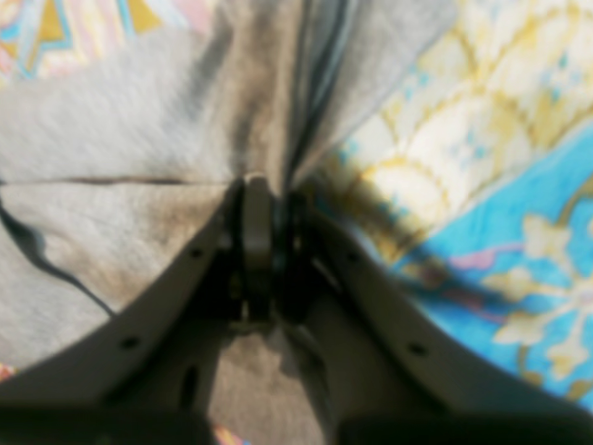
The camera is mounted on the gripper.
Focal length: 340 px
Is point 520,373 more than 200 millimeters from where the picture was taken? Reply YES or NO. NO.
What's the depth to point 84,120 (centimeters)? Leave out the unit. 13.2
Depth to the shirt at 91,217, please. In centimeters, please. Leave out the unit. 14.3
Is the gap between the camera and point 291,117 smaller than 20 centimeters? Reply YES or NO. YES.
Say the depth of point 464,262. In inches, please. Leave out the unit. 4.9
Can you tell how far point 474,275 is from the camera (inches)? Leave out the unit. 4.9
